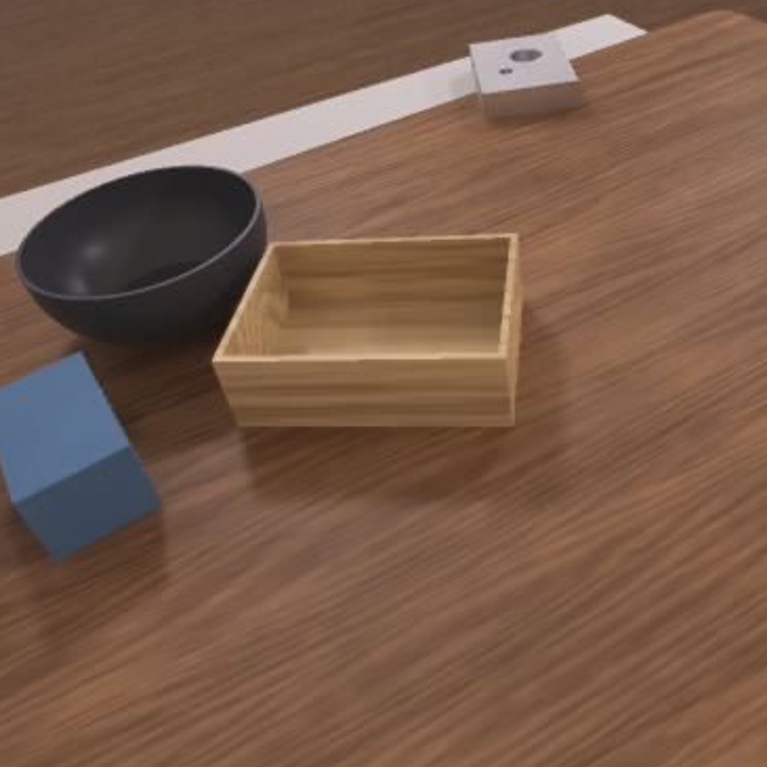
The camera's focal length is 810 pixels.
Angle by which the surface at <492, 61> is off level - 1 degree
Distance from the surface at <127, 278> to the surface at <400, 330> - 12.9 cm
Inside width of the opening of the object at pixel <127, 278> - 8.8 cm
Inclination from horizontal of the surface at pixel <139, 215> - 70 degrees
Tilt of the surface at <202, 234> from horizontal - 47 degrees
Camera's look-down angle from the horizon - 42 degrees
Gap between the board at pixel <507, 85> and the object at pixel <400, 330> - 15.3 cm
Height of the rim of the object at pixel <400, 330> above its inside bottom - 2.7 cm
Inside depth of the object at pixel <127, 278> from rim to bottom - 3.5 cm
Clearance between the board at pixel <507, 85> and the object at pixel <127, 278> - 14.5 cm
